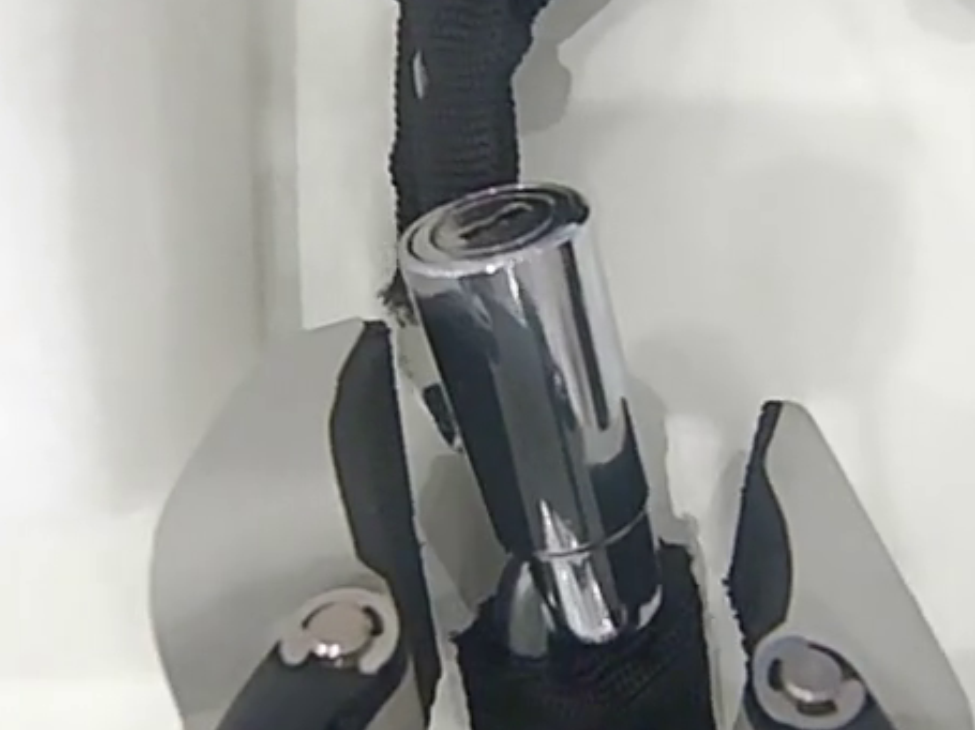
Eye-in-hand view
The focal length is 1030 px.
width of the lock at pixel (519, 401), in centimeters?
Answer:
My estimate is 1.7 cm.
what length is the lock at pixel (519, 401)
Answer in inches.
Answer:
It's about 1.9 in long.
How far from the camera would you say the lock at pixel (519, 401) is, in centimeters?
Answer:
Maybe 9.6 cm.
